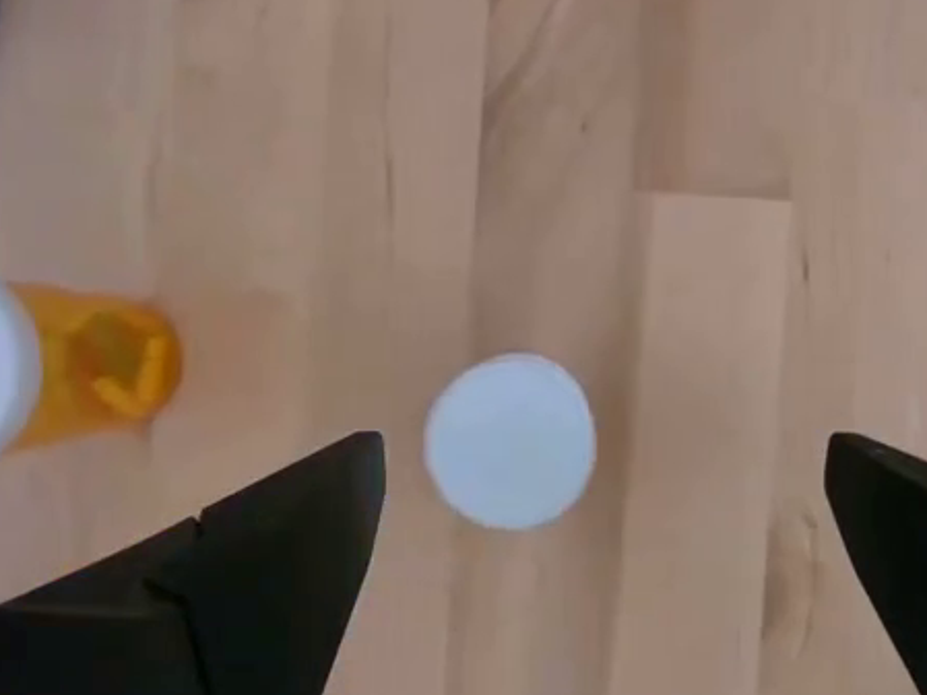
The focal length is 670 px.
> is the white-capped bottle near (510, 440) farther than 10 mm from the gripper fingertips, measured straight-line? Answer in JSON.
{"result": true}
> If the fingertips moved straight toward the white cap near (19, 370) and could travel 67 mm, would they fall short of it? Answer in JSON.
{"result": true}
